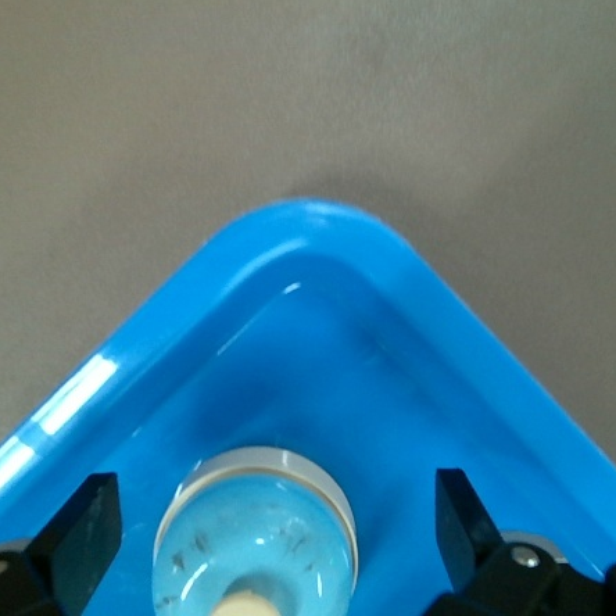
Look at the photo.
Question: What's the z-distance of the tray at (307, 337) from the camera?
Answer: 172 mm

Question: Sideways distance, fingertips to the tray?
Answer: right: 9 mm

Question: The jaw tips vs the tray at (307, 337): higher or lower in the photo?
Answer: lower

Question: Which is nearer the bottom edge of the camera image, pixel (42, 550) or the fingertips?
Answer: pixel (42, 550)

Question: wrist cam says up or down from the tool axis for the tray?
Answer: up

